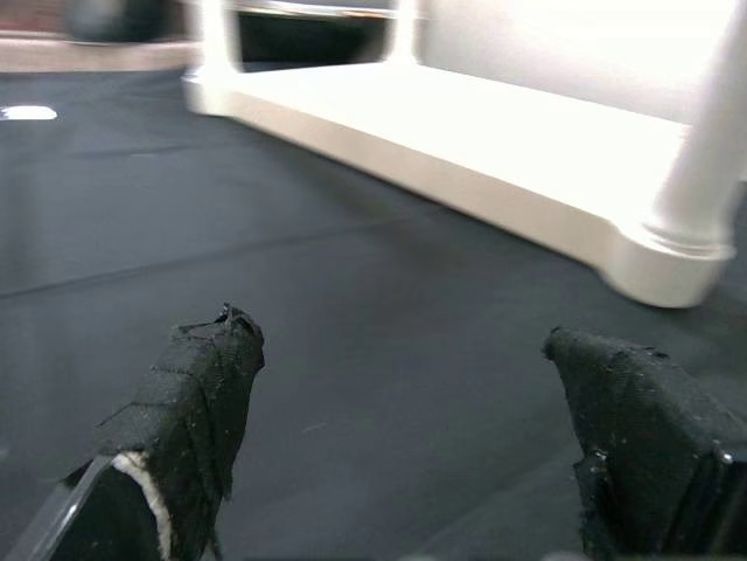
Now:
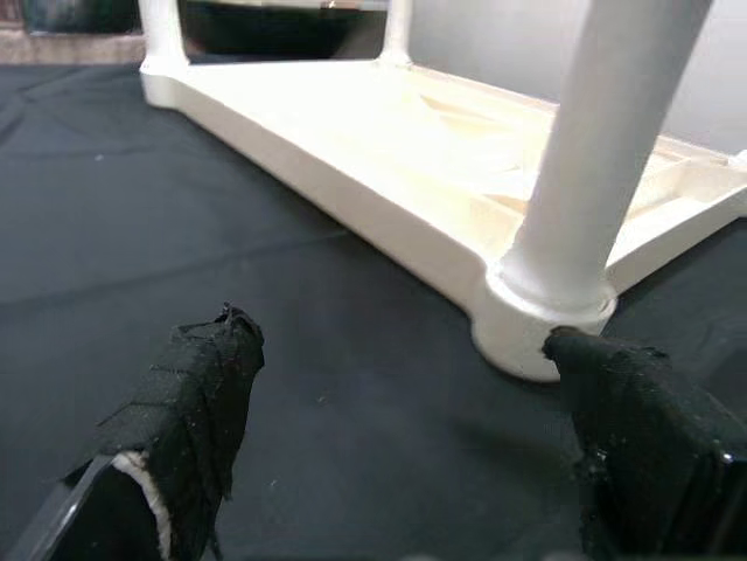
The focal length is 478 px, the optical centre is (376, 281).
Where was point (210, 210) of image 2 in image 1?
[258, 201]
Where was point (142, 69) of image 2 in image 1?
[187, 78]
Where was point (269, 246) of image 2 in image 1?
[313, 231]
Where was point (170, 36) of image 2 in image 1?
[212, 46]
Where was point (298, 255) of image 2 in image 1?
[339, 239]
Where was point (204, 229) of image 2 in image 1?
[255, 217]
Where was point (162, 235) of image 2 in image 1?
[219, 222]
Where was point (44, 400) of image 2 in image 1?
[144, 348]
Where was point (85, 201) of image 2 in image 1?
[149, 193]
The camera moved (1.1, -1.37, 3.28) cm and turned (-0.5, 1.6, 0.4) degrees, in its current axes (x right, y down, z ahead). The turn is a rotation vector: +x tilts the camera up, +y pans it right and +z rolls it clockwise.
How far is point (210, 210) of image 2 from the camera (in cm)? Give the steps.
Match in image 1: (258, 201)
Lens distortion: small
Without the rotation = (258, 201) rotated by (0.5, -1.6, -0.4) degrees = (243, 197)
Parallax in x = 243 - 210 = 33 px
Pixels from centre = 243 - 376 = -133 px
Depth = (focal length × move right - pixels from centre × move ahead) / parallax = (478 × 1.1 - (-133) × 3.28) / 33 = (525.8 - (-436.24)) / 33 = 962.04 / 33 = 29.2 cm
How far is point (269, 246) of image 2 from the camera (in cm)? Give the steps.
Match in image 1: (313, 231)
Lens distortion: small
Without the rotation = (313, 231) rotated by (0.5, -1.6, -0.4) degrees = (299, 227)
Parallax in x = 299 - 269 = 30 px
Pixels from centre = 299 - 376 = -77 px
Depth = (focal length × move right - pixels from centre × move ahead) / parallax = (478 × 1.1 - (-77) × 3.28) / 30 = (525.8 - (-252.56)) / 30 = 778.36 / 30 = 25.9 cm
